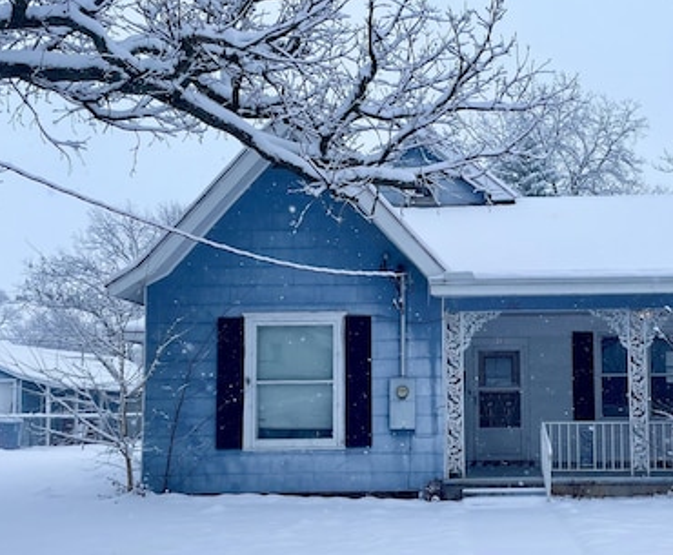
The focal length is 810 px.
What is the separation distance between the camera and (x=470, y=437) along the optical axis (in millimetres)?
13123

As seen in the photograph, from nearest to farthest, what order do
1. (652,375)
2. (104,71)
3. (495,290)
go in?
(104,71) < (495,290) < (652,375)

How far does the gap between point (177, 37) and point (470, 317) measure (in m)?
5.36

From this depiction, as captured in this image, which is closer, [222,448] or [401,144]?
[401,144]

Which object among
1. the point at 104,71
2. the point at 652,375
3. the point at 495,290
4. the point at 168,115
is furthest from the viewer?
the point at 652,375

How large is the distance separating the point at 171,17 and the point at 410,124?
2158mm

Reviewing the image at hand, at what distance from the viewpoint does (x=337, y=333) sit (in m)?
10.3

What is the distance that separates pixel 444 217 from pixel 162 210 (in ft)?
112

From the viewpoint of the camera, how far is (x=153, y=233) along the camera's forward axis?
125 ft

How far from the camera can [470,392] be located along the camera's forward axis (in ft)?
43.3

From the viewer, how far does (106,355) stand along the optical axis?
12.5m

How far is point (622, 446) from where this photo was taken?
37.6 ft

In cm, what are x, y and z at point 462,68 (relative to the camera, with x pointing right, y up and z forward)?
(112, 184, 723)

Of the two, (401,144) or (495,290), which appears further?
(495,290)

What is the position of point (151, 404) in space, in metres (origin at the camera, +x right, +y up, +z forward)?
(-2.36, -1.64, 10.47)

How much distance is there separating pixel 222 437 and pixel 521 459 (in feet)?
17.4

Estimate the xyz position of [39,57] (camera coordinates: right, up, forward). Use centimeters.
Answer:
(-234, 173, 678)

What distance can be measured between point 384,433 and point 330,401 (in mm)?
817

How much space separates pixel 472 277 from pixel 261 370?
2955mm

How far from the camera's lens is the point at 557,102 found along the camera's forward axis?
322 inches

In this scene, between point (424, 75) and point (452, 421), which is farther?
point (452, 421)

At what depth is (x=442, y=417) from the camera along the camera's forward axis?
33.2 ft

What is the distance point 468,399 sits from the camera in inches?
519
